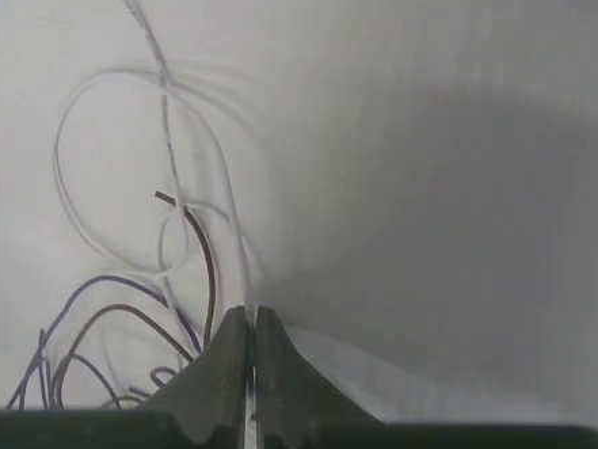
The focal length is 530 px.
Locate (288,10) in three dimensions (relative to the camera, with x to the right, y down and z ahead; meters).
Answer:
(-0.003, -0.052, 0.133)

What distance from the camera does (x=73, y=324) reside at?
0.227 metres

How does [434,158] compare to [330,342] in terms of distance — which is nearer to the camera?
[434,158]

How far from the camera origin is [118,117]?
17.7cm

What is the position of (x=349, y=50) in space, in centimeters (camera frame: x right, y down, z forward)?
(1.2, -4.0, 12.7)

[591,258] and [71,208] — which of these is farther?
[71,208]

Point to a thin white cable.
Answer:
[160, 110]

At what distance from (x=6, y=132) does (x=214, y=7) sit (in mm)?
127

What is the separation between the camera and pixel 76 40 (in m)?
0.179

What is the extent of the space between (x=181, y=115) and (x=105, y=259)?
0.239 feet

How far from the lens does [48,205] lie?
0.214m

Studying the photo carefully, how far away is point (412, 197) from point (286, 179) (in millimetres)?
35

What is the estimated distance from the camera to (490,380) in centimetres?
12.7

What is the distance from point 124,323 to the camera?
0.205 meters

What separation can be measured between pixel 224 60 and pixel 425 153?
6.2 centimetres

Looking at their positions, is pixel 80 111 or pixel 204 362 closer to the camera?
pixel 204 362

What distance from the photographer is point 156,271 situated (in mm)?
185

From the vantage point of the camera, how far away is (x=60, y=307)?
0.230 m
